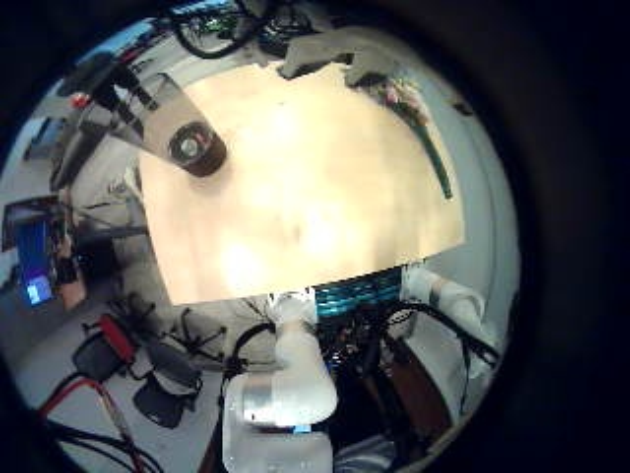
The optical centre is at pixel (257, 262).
Depth reading at the surface at <292, 198>?

0.328 metres

Give me the depth of the surface at <152, 207>.

0.379 metres

What's the as-the-crow-flies distance from the surface at <292, 198> to the surface at <191, 265>?

0.323 metres

Which is closer to the camera if you compare the surface at <284, 247> and the surface at <249, 353>?

the surface at <284, 247>

Distance, the surface at <186, 150> to the surface at <284, 247>?

0.296 metres

Which one is more in the foreground, the surface at <186, 150> or the surface at <335, 320>?

the surface at <186, 150>

What's the distance from my viewpoint to the surface at <191, 265>?

0.402 metres

